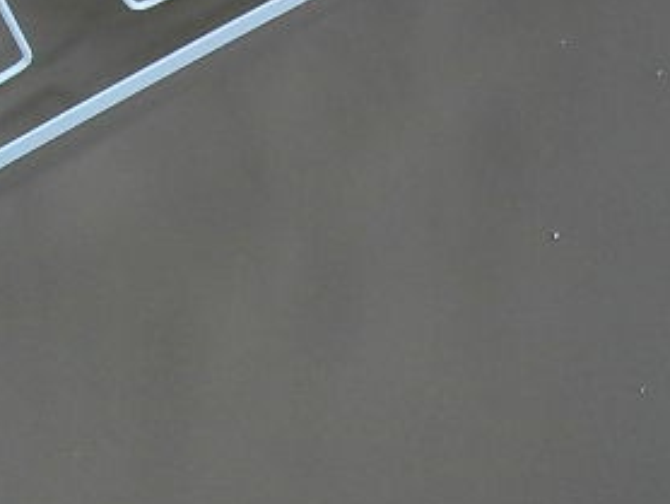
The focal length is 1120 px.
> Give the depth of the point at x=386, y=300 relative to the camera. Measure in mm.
The camera is 423mm from the point at x=386, y=300.
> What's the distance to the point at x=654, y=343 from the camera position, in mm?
The point at x=654, y=343 sits about 418mm away.
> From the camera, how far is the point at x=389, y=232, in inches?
Approximately 16.8in.
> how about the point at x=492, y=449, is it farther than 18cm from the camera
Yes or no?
Yes.
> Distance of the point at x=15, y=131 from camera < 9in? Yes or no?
No.
